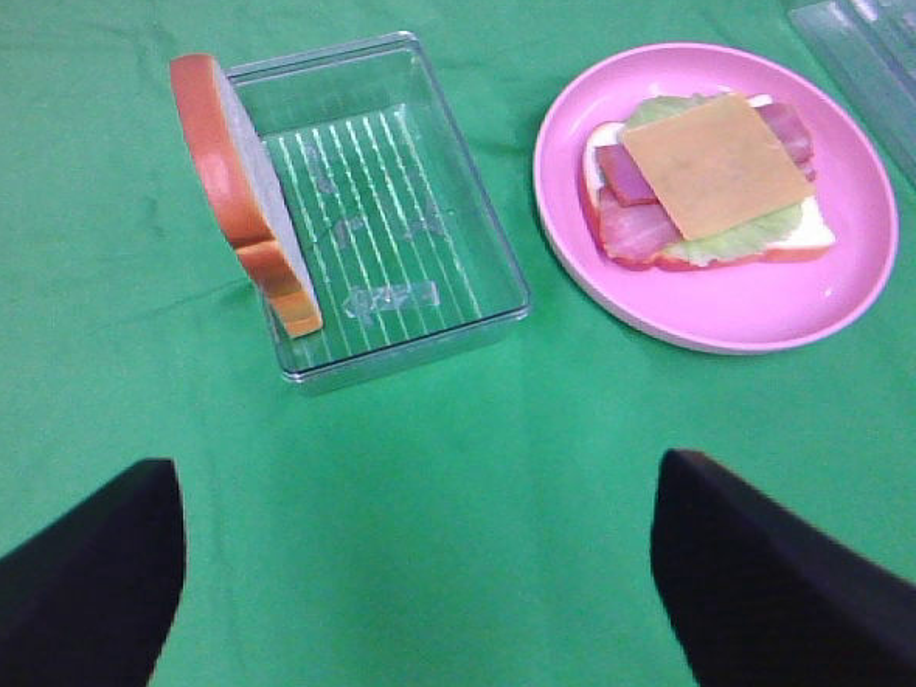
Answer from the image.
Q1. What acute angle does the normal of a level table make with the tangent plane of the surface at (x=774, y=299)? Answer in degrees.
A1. 80

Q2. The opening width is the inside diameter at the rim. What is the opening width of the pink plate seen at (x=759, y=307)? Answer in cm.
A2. 20.0

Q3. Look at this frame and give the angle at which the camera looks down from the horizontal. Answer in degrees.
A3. 67

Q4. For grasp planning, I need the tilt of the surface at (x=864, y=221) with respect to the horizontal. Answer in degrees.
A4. 52

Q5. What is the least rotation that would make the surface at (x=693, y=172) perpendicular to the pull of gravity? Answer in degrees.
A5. 2

